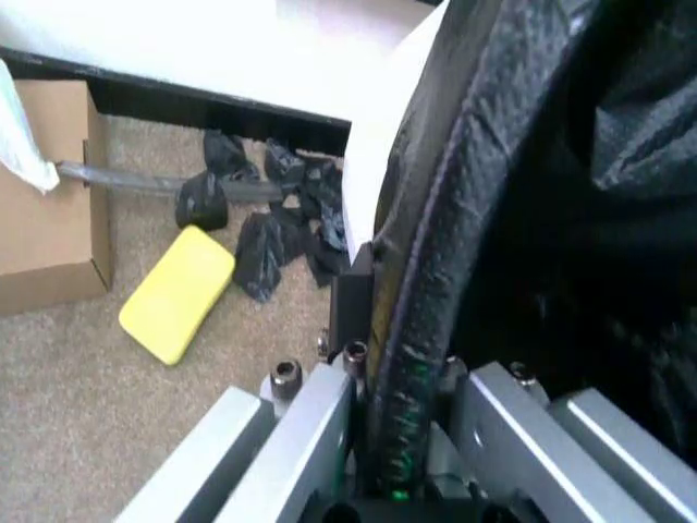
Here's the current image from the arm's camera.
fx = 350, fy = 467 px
Question: camera to the spot at pixel (160, 448) distance pls
No need to be exact.
Answer: 35 cm

Question: Along the viewing direction, how far away is the flat yellow sponge at (179, 292)? No need to be exact.
Answer: 38 cm

Question: Which one is closer to the lens, the spot at pixel (115, 337) or the spot at pixel (321, 262), in this image?
Answer: The spot at pixel (115, 337)

Question: I need to know which is nearer the camera, the spot at pixel (154, 296) or the spot at pixel (225, 195).
Answer: The spot at pixel (154, 296)

Question: What is the depth value of the spot at pixel (153, 92)? No need to be exact.
Answer: 45 cm

